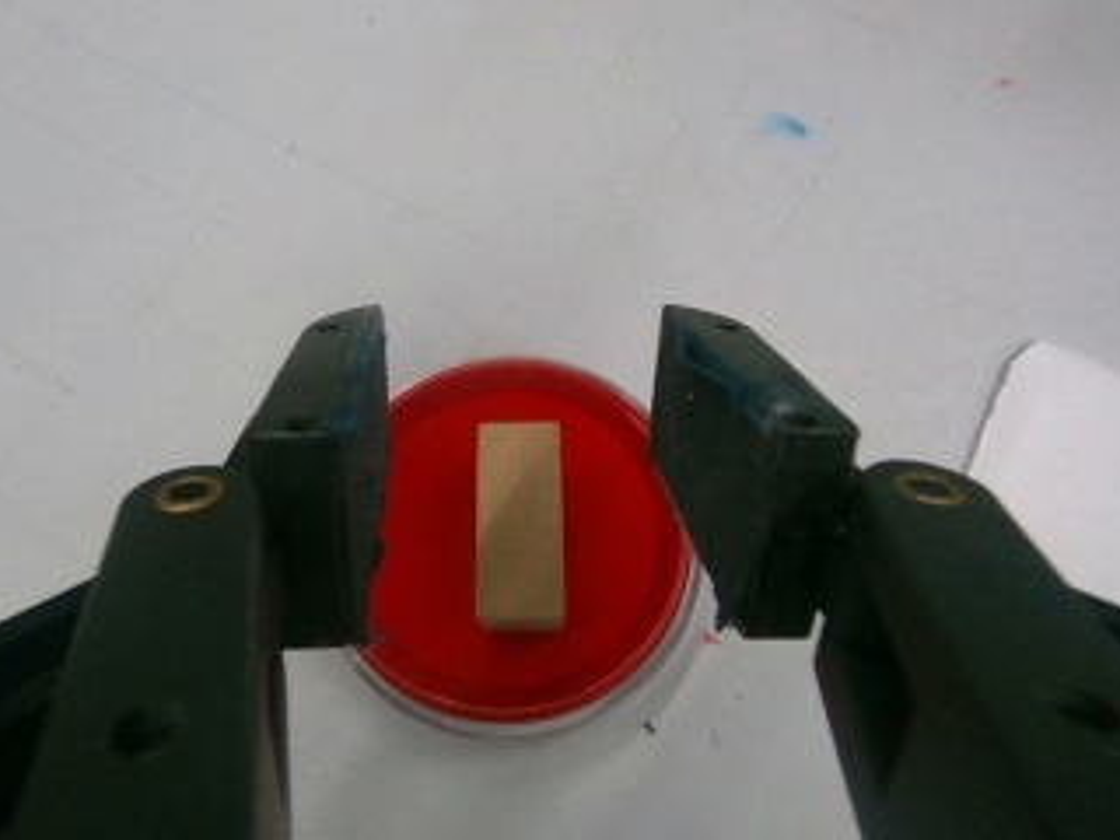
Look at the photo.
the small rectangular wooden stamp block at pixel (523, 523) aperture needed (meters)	0.014
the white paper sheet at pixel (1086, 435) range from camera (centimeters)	16.5
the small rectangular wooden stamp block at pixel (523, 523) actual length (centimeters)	3.7
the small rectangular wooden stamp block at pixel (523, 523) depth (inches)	5.2
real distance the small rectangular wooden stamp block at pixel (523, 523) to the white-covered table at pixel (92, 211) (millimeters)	163
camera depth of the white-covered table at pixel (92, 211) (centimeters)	21.4
